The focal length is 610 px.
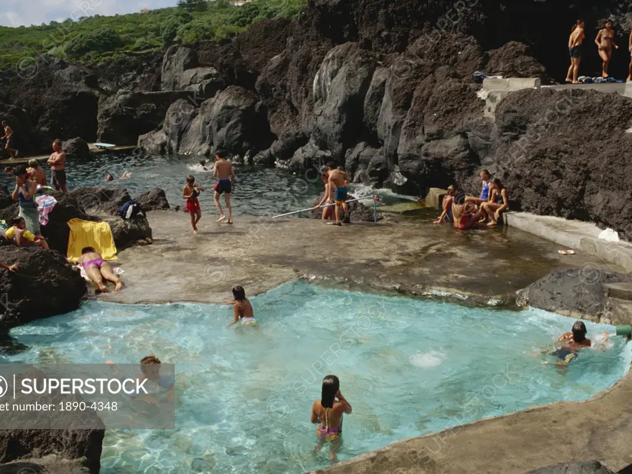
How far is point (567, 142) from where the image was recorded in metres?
13.8

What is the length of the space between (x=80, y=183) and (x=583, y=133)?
23318 millimetres

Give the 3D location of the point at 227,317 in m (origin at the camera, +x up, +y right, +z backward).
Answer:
(-1.28, -1.41, -9.77)

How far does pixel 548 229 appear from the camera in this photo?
1289 cm

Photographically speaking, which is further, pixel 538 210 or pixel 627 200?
pixel 538 210

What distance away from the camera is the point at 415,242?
12654 millimetres

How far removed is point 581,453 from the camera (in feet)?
18.0

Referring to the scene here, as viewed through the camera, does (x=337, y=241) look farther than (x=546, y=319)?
Yes

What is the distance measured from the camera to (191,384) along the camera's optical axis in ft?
26.7

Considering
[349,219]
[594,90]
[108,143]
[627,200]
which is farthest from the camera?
[108,143]

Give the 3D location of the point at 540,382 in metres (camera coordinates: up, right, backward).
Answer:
(-1.87, 2.90, -7.81)

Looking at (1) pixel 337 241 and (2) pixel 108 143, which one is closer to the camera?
(1) pixel 337 241

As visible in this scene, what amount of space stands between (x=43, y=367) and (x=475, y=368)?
5.89m

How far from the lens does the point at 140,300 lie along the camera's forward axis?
10.3 metres

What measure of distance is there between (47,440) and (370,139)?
22757 mm

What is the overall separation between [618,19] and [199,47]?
33.0 metres

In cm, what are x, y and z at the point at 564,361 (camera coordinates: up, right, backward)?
(-168, 334, -813)

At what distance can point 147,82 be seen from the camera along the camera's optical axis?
49.6 meters

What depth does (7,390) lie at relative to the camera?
19.9ft

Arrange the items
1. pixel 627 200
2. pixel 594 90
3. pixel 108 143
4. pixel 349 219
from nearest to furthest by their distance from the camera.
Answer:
pixel 627 200 < pixel 594 90 < pixel 349 219 < pixel 108 143

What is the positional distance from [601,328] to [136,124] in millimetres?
39916

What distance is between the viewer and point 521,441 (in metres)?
5.73

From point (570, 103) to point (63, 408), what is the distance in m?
12.7
